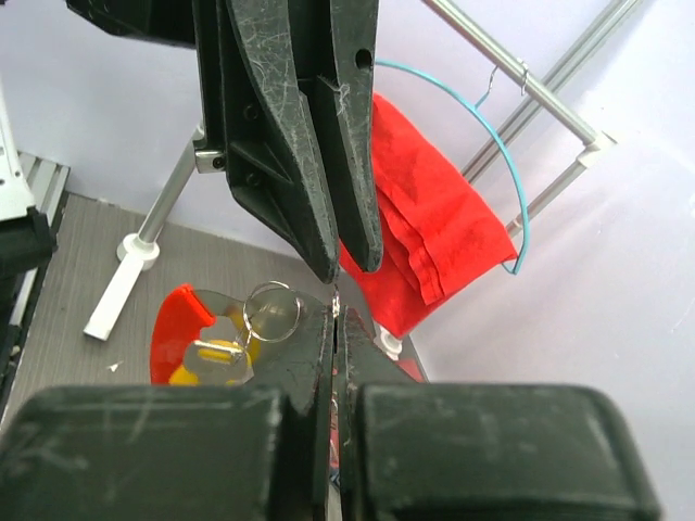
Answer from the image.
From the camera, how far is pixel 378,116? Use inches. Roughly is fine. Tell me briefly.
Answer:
The range from the camera to pixel 378,116 is 24 in.
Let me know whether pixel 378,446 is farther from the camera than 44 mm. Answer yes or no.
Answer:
no
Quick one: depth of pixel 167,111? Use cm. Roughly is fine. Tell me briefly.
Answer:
Pixel 167,111 lies at roughly 71 cm from the camera.
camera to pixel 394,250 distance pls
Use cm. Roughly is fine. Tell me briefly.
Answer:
The distance between the lens and pixel 394,250 is 67 cm.
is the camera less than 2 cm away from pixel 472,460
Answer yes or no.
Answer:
no
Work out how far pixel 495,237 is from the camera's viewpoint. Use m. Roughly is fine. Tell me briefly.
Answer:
Looking through the camera, pixel 495,237 is about 0.60 m away.
